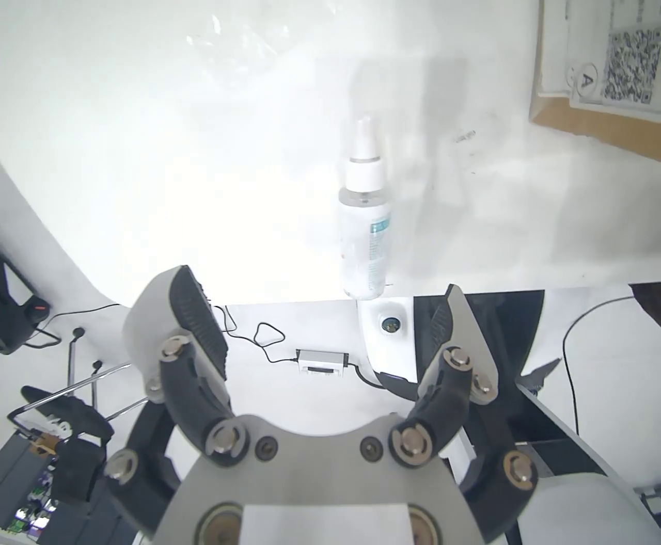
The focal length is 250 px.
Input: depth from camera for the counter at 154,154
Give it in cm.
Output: Approx. 19.9 cm
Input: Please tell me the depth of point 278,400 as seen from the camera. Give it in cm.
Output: Approx. 161.7 cm
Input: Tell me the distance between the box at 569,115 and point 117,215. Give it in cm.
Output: Approx. 36.3 cm
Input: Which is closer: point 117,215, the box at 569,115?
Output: The box at 569,115
